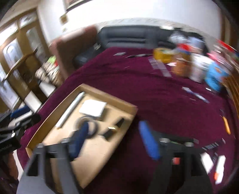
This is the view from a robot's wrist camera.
distance from camera to the small dark block at (109, 132) - 20.5 centimetres
farther one between the surface at (51, 41) and the surface at (70, 61) - the surface at (51, 41)
d(the surface at (53, 58), the small dark block at (109, 132)) - 222.9 centimetres
